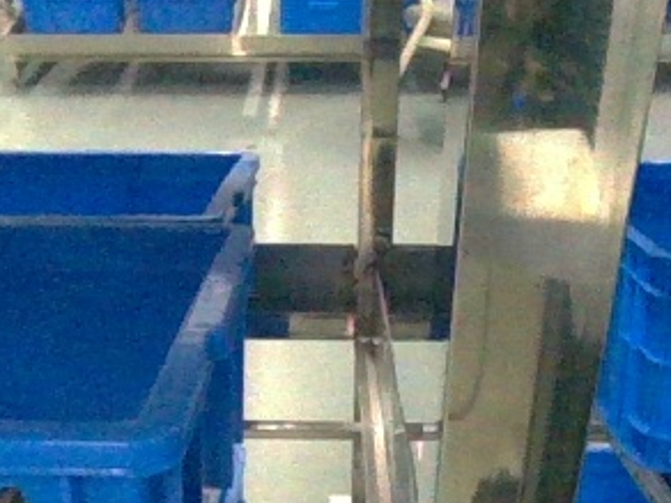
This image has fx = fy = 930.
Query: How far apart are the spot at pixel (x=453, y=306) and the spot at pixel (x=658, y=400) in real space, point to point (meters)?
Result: 0.443 metres
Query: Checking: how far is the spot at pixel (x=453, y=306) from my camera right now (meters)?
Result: 0.246 metres
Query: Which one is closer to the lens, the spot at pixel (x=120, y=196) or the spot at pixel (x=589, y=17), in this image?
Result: The spot at pixel (x=589, y=17)
